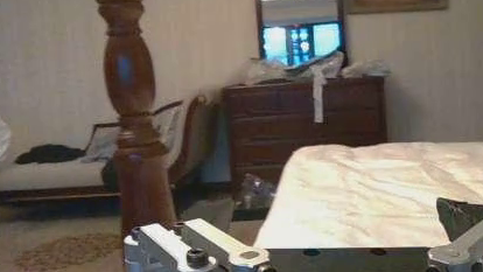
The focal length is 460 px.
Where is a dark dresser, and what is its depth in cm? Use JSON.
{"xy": [271, 123], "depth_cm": 334.8}
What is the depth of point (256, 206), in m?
3.198
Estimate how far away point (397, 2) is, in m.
3.756
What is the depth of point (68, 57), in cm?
386.4
